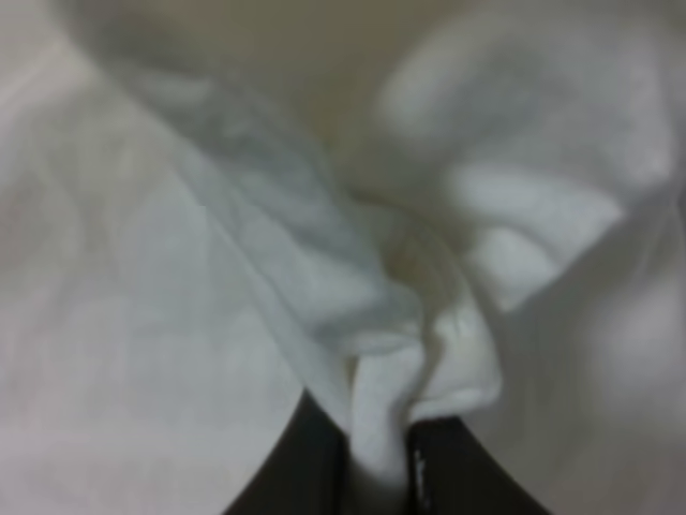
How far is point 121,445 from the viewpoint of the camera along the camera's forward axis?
0.355 ft

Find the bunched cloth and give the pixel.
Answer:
(375, 323)
